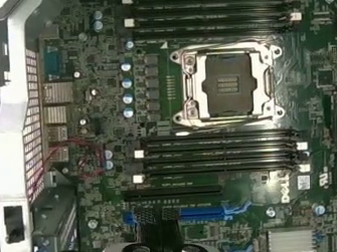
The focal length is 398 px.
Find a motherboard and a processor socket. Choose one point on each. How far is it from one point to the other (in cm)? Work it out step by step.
Motherboard: pixel (322, 65), depth ≈ 36.4 cm
Processor socket: pixel (231, 83), depth ≈ 35.9 cm
Difference in the image plane ≈ 8.7 cm
Depth difference = 36.4 − 35.9 = 0.5 cm
Total distance = √(difference in the image plane² + depth difference²) = √(8.7² + 0.5²) = 8.7 cm
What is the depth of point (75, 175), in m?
0.359
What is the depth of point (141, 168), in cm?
34.5
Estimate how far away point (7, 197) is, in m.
0.208
